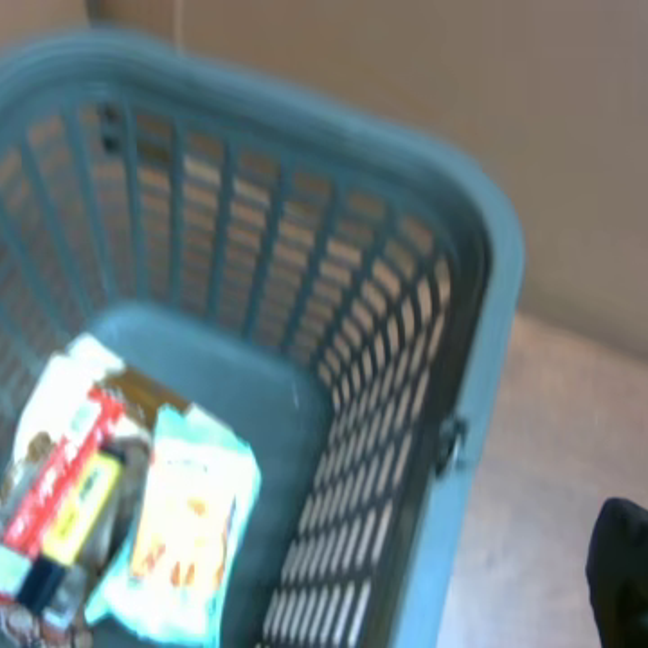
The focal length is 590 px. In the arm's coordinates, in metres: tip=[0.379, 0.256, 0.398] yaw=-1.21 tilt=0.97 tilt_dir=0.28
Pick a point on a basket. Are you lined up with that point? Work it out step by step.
Basket: pixel (141, 198)
Spot straight below the gripper: (195, 617)
Error right in the image ≈ -0.053 m
Error up in the image ≈ 0.262 m
Image right, in the arm's axes = (cos(yaw), sin(yaw)) = (cos(-1.21), sin(-1.21)) = (0.353, -0.936)
Image up, in the arm's axes = (-sin(yaw), cos(yaw)) = (0.936, 0.353)
Move = error right * image right + error up * image up = -0.053 * (0.353, -0.936) + 0.262 * (0.936, 0.353) = (0.227, 0.142) m
Target = tip + move = (0.379, 0.256) + (0.227, 0.142) = (0.606, 0.398) m
Length of the move = sqrt(0.227^2 + 0.142^2) = 0.268 m
Lined up (within 0.02 m)? 0.268 >= 0.02, so no
